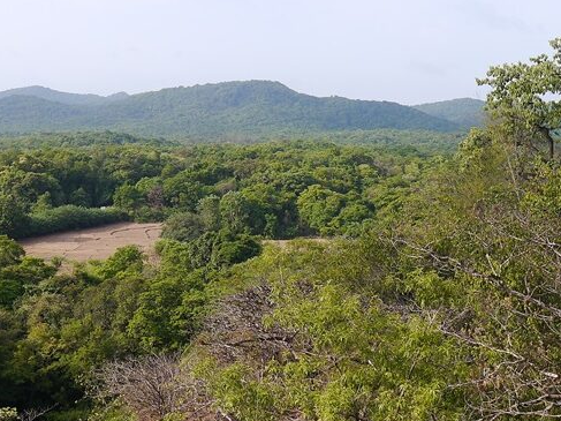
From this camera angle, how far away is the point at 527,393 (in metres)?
5.72

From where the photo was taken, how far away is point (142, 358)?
1499 centimetres

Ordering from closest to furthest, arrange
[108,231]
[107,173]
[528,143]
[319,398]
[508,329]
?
[319,398], [508,329], [528,143], [108,231], [107,173]

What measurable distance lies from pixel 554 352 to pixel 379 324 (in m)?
1.71

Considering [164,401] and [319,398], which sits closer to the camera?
[319,398]

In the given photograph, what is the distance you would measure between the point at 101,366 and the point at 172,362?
2.39 metres

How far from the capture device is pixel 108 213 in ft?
154

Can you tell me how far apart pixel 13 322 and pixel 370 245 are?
10822mm

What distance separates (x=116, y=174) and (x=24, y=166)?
7666 mm

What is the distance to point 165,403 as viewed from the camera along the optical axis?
11.3 metres

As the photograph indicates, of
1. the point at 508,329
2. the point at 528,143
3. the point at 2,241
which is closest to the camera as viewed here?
the point at 508,329

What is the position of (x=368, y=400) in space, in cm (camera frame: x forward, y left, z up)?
(567, -76, -164)

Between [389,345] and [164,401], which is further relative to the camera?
[164,401]

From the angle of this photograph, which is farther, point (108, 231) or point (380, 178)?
point (380, 178)

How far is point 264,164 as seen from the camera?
193ft

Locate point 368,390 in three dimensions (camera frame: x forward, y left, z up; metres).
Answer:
(5.61, -0.75, -1.54)

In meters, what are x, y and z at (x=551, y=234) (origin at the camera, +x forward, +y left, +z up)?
(7.99, -3.28, -0.29)

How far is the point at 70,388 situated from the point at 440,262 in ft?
36.2

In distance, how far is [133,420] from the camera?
39.4 ft

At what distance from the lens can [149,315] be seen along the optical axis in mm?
17790

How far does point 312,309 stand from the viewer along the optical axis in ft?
20.2

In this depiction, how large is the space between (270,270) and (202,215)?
27029 millimetres

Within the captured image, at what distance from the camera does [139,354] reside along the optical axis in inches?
683
